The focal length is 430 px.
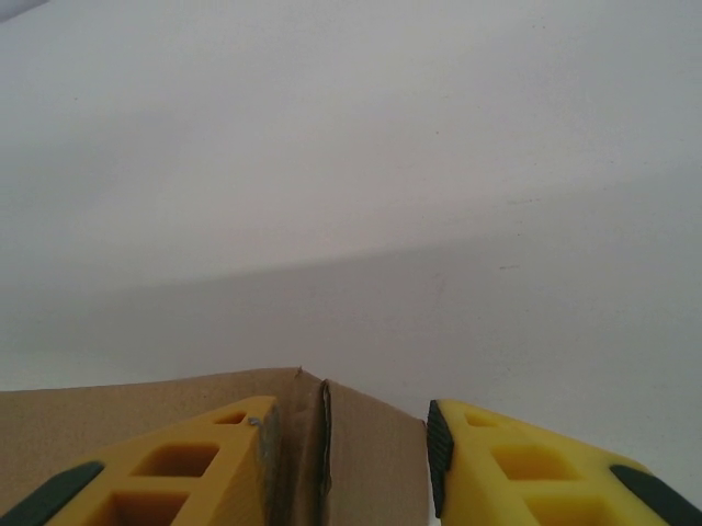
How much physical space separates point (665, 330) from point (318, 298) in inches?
5.91

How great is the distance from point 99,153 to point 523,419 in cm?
35.4

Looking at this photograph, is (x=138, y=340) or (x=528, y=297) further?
(x=138, y=340)

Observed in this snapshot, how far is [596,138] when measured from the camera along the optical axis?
0.201 meters

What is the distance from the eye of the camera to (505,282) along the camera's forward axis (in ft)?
0.628

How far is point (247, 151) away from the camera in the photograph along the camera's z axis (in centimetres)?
28.1

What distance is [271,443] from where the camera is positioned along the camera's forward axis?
0.087 meters

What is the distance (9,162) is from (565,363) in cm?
47.2

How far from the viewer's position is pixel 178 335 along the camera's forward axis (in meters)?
0.245

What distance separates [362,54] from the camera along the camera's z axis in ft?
0.907

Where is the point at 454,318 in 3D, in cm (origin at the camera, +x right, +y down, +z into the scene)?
(4.6, 2.5, 19.4)

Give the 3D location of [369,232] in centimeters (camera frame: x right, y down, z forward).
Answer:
(0.8, -1.6, 22.6)

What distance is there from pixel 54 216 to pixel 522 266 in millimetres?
341

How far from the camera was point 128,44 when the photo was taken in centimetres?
38.9

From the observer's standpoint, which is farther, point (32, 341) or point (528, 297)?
point (32, 341)

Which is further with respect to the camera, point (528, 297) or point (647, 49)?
point (647, 49)

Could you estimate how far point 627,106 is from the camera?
20.1 centimetres

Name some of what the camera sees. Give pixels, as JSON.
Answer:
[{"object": "box", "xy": [368, 460]}]
